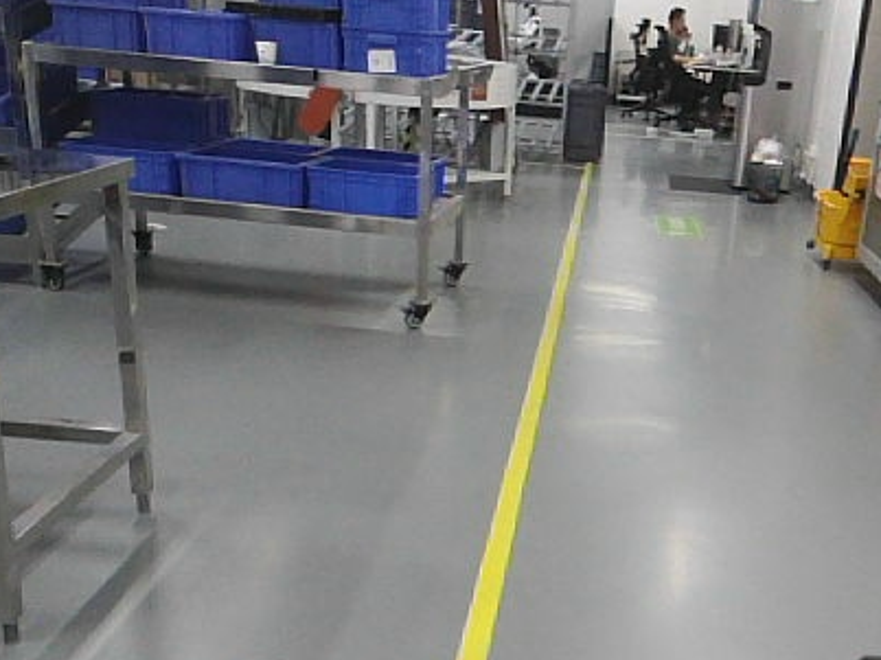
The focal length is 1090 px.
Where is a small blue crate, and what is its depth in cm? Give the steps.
Location: (242, 169)
Opposite edges: (180, 165), (306, 176)
Span in the image = sqrt((306 - 180)**2 + (176 - 165)**2) = 126 px
True span ~ 47.2 cm
Distance = focal length * true span / span in the image = 1090 * 47.2 / 126 = 408.3 cm
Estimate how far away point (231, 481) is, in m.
2.67
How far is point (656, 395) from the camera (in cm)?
353.9
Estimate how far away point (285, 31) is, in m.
3.92
